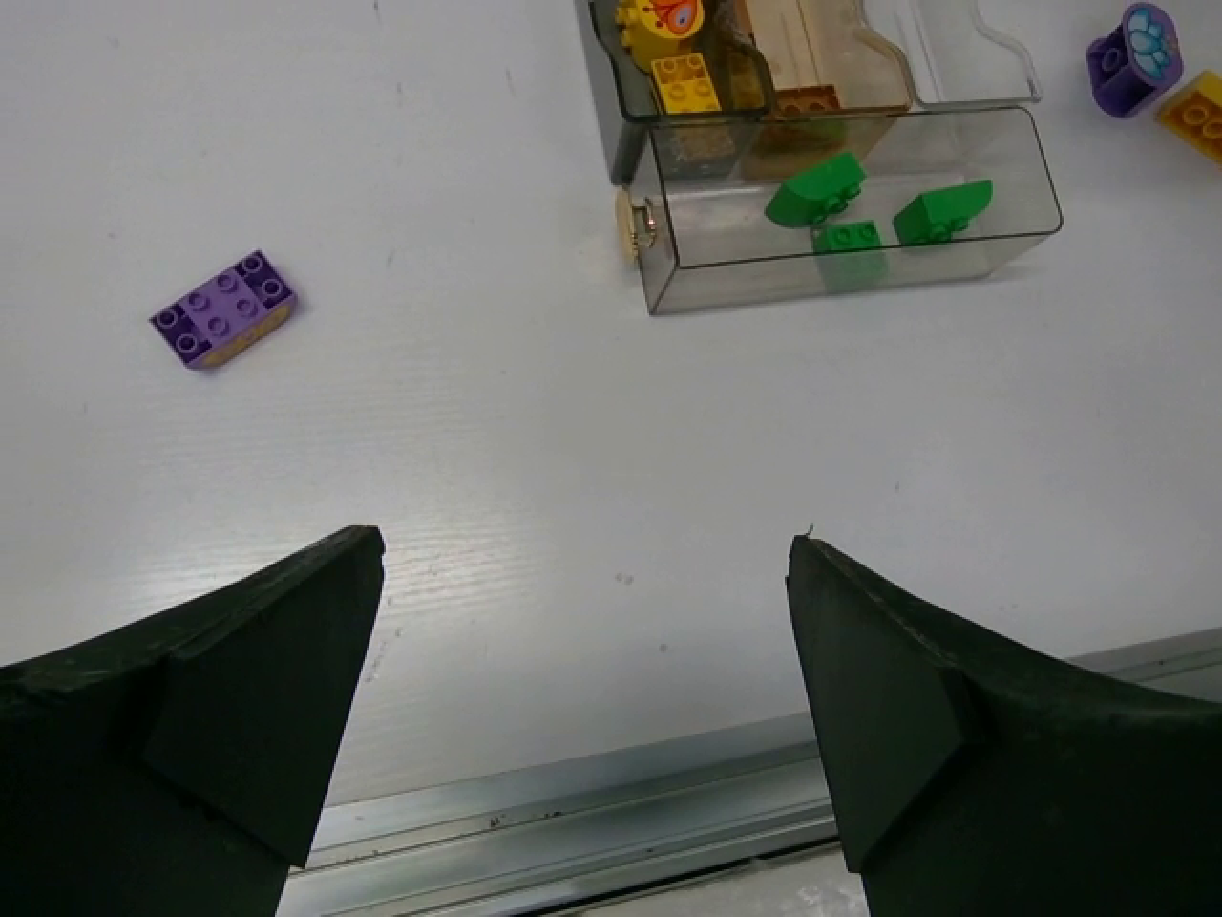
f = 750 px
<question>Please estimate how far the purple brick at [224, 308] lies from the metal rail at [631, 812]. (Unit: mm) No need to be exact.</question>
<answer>320 mm</answer>
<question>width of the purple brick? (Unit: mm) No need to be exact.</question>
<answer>37 mm</answer>
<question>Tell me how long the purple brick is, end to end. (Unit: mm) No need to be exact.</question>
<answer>61 mm</answer>
